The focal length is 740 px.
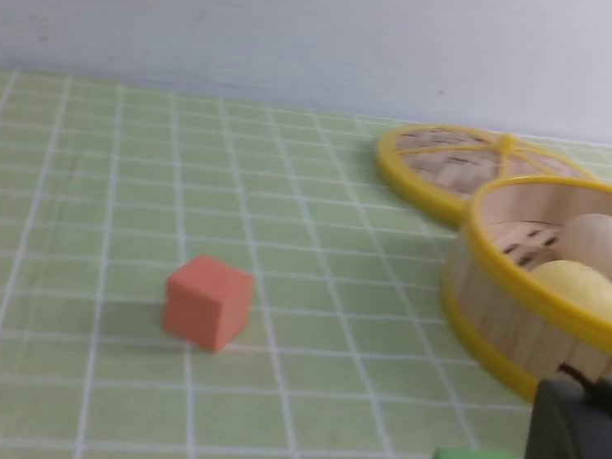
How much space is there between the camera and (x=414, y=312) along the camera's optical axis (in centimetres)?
46.8

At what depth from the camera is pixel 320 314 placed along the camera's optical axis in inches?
17.44

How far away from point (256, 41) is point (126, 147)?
220 millimetres

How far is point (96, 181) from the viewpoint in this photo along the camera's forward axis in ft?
1.755

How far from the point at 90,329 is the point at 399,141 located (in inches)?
15.39

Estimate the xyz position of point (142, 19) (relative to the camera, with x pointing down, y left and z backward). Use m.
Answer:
(-0.204, 0.158, -0.722)

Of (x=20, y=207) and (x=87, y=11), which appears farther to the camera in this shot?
(x=87, y=11)

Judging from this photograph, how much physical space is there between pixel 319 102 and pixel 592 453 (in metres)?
0.723

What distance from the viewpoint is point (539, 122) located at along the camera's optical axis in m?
0.864

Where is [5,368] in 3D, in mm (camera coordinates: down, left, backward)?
(65, 141, -345)

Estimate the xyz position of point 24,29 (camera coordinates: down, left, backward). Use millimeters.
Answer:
(-189, 266, -703)

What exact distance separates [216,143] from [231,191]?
0.095m

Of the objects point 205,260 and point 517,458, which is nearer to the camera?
point 517,458

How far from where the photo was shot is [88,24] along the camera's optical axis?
714 mm

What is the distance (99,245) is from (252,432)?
177 mm

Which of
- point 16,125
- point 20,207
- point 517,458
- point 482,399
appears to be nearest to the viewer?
point 517,458

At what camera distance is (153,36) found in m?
0.731

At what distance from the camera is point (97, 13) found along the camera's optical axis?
71.1cm

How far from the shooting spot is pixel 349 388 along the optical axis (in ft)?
1.269

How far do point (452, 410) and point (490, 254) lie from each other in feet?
0.307

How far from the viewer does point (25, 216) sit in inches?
18.53

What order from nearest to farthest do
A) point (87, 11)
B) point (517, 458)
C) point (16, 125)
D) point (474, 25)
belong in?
point (517, 458) < point (16, 125) < point (87, 11) < point (474, 25)

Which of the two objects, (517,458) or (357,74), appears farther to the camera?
(357,74)
